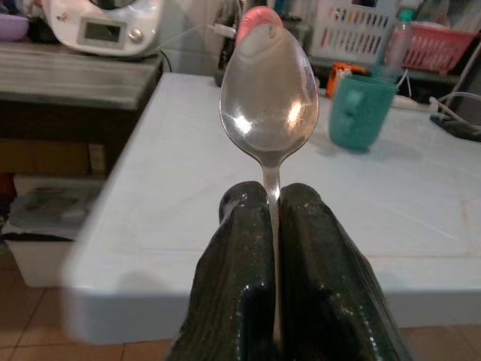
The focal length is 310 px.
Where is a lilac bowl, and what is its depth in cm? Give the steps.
Pixel: (13, 26)
Endpoints: (14, 15), (14, 40)
Size in the image = 40 - 15 = 25 px
True size ≈ 6.8 cm
Depth = focal length · true size / size in the image = 310 · 6.8 / 25 = 84.3 cm
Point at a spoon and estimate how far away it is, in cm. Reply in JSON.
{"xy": [269, 101], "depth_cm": 12.4}
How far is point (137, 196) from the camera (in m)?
0.261
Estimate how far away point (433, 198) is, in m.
0.341
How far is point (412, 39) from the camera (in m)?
0.856
